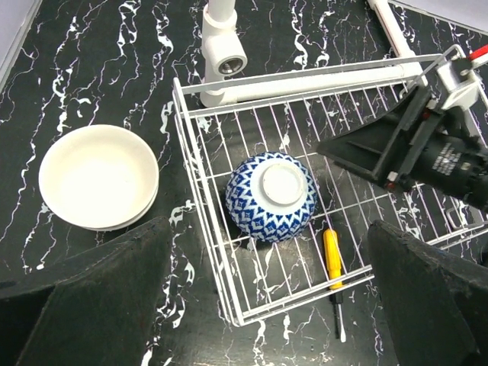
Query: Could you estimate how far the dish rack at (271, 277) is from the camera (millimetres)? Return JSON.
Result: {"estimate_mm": 440}
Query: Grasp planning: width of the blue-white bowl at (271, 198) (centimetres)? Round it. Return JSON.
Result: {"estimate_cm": 10}
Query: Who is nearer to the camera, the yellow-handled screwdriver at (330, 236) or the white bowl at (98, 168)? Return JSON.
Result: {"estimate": "white bowl"}
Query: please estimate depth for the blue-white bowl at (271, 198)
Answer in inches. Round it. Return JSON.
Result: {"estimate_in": 14}
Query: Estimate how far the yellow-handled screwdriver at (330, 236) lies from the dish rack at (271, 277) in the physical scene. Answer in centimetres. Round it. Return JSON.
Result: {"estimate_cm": 10}
